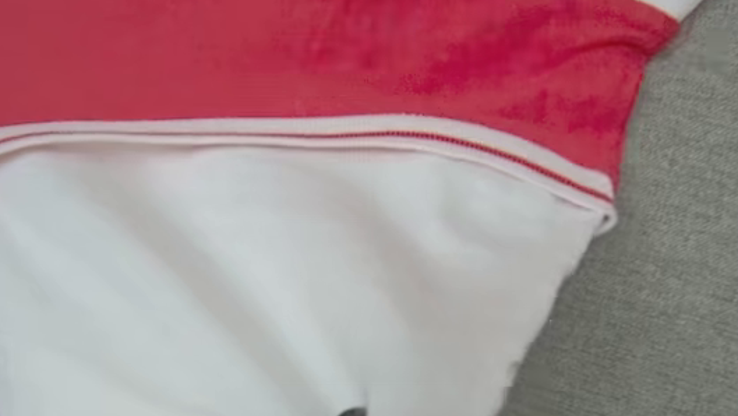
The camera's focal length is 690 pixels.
Tell me the distance between the camera and the surface at <656, 341>. Give it in inches. Roughly is fine. Number only.
7
What's the distance from my viewpoint to the surface at <441, 70>, in inches? Roughly is fine. Number only.
8
What distance is the surface at <650, 101> from the camera at, in inches? Roughly is fine. Number only.
8
Please report the distance between the lens and the surface at <720, 67>. Give it in inches. Roughly is fine. Number only.
8
What's the z-distance of the surface at <649, 205> from the camera, in inches? Roughly is fine. Number only.
8
Compute the depth of the surface at <543, 52> in camera coordinates. Give it in inches. Roughly is fine. Number only.
8
Depth reading at the surface at <688, 175>, in inches? Roughly is fine. Number only.
8
